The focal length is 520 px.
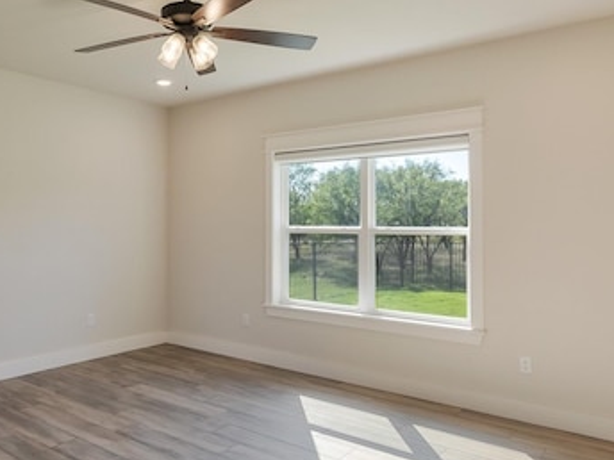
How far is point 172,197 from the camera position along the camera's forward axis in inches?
228

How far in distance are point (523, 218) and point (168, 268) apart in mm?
3665

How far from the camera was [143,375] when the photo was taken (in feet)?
14.8

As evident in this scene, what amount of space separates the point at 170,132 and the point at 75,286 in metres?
2.04

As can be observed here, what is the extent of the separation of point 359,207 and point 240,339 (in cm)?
182

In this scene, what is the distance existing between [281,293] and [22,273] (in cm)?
243

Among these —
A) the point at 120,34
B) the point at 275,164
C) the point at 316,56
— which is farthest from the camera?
the point at 275,164

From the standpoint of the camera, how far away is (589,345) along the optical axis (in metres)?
3.67

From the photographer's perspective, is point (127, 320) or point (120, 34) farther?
point (127, 320)

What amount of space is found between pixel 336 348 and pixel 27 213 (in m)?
3.03

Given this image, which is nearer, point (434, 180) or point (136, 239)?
point (434, 180)

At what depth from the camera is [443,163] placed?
14.2 feet

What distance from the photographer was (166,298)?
19.0 feet

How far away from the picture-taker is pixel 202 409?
12.3 feet

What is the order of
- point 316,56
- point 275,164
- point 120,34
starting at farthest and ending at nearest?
1. point 275,164
2. point 316,56
3. point 120,34

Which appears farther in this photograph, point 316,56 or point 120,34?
point 316,56

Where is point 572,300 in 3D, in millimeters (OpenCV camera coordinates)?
(1706, 461, 3715)

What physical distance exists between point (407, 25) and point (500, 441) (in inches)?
108

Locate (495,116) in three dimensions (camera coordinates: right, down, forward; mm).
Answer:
(1321, -818, 3968)

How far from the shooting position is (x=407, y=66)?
4.31m

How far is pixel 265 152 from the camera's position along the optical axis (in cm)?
508

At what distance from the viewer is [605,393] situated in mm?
3618

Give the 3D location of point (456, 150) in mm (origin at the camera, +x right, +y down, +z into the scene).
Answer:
(1124, -619, 4241)
